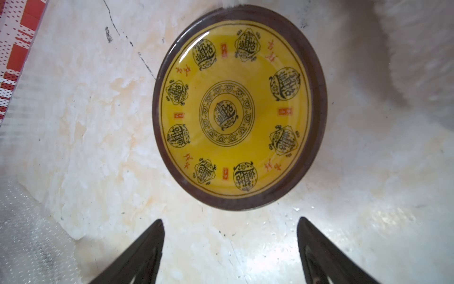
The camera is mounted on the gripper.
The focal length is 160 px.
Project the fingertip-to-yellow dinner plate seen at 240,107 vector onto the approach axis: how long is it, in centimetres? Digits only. 7.4
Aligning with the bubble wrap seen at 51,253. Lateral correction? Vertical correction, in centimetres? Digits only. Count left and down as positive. (33.0, 22.1)
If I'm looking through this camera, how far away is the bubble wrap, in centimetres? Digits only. 29.6
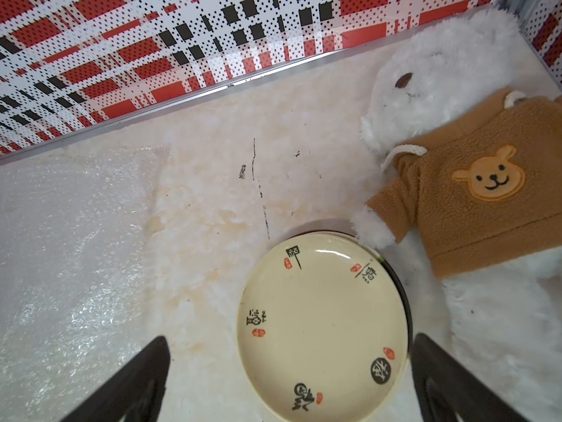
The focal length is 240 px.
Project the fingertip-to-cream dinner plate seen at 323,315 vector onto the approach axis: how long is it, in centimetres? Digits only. 11.6
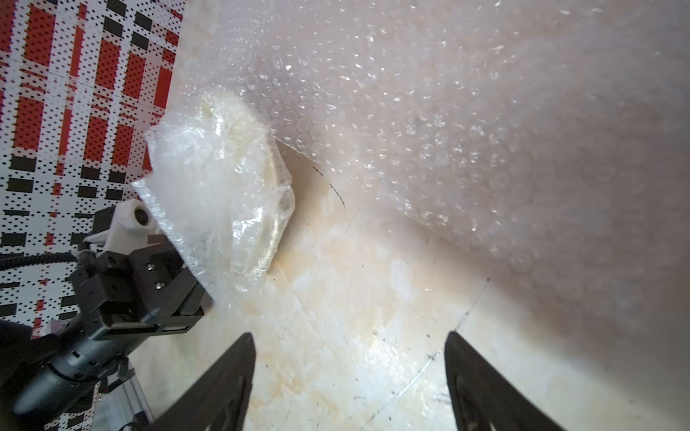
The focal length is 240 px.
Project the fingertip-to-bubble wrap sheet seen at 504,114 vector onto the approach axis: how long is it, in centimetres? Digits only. 7.5
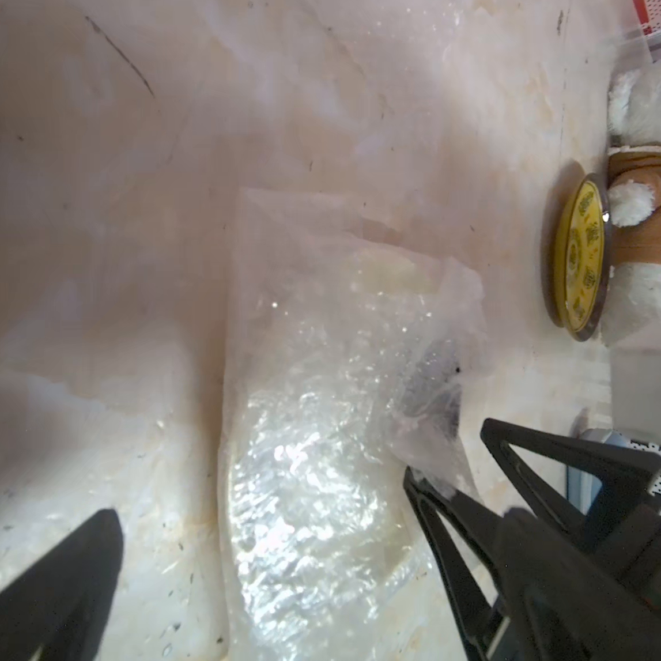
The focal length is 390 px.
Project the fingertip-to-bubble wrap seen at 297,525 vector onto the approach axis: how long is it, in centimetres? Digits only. 4.7
